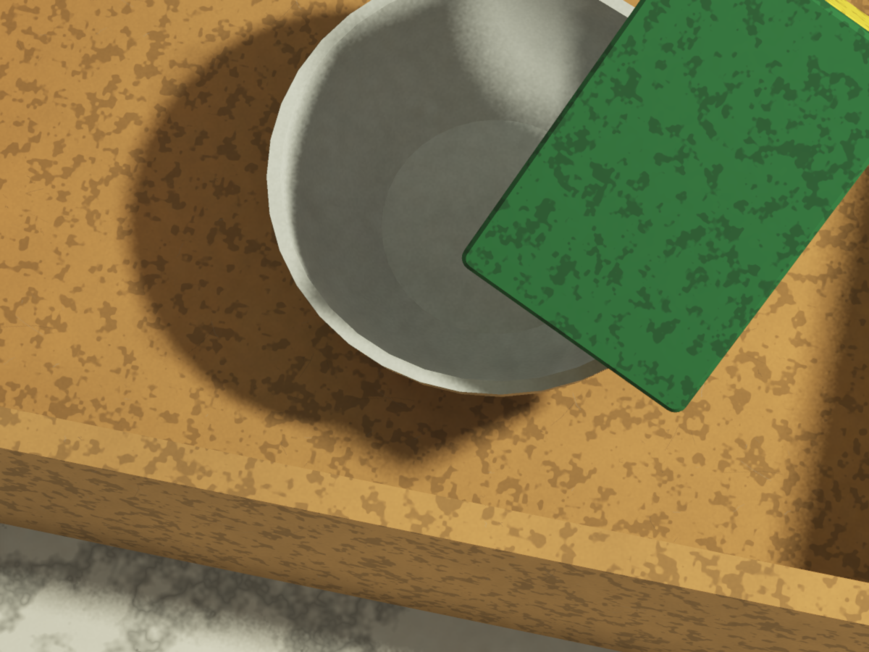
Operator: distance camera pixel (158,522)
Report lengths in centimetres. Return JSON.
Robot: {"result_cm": 53.4}
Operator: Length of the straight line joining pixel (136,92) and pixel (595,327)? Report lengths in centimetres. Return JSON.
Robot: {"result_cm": 15.2}
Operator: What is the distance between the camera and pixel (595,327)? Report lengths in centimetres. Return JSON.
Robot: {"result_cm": 50.8}
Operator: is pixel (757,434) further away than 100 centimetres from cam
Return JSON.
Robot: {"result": false}
